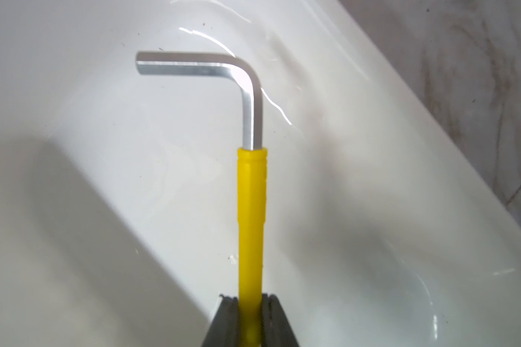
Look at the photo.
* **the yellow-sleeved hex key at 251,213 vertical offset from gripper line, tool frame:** up 41 mm
